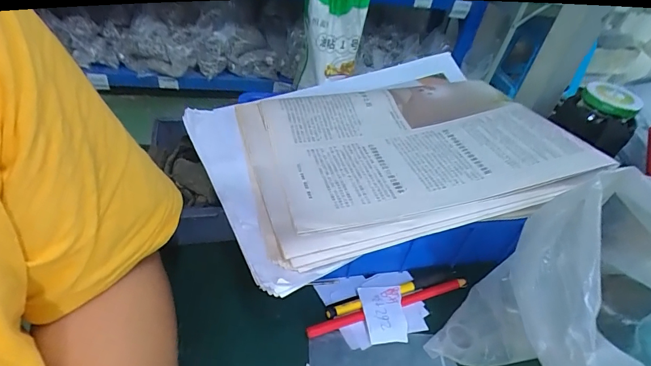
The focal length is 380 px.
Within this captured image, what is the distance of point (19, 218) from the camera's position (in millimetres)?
167

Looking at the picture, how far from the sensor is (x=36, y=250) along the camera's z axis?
180mm

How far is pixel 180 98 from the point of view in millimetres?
2517

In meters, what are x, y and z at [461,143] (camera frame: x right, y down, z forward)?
(0.122, -0.035, 0.343)

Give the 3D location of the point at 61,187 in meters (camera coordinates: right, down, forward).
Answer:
(-0.123, 0.002, 0.179)

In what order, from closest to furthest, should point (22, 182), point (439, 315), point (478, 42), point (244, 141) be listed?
point (22, 182)
point (439, 315)
point (244, 141)
point (478, 42)

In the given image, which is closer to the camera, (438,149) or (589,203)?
(589,203)

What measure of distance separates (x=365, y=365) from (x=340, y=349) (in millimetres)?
24

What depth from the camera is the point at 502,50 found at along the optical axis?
1.407 metres

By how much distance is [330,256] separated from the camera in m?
0.256

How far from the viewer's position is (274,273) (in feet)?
0.830

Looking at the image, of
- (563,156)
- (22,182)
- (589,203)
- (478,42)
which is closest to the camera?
(22,182)

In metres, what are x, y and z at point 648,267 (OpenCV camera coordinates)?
(0.228, 0.060, 0.272)

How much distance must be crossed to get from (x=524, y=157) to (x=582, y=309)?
141 mm

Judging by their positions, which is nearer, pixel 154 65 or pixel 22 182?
pixel 22 182

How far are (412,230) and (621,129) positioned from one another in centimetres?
22.7

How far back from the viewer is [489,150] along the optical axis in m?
0.328

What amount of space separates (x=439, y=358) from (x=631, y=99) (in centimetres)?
28.0

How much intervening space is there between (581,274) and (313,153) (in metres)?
0.219

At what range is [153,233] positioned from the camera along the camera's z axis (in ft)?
0.827

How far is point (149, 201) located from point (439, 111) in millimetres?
335

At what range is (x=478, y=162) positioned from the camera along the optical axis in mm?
322
